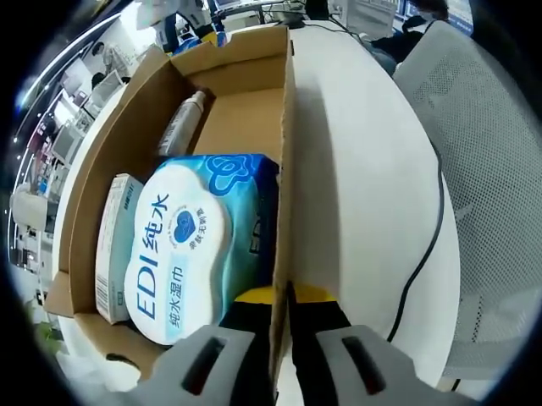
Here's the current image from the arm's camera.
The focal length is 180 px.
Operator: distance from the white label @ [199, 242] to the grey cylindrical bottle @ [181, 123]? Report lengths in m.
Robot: 0.156 m
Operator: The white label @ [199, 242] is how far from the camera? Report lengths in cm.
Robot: 7.8 cm
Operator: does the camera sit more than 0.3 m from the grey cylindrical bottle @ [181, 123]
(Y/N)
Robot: N
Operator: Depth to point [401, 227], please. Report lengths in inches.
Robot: 4.7 in
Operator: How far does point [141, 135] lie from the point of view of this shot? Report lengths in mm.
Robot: 134 mm
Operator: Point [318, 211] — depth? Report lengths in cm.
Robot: 13.3 cm
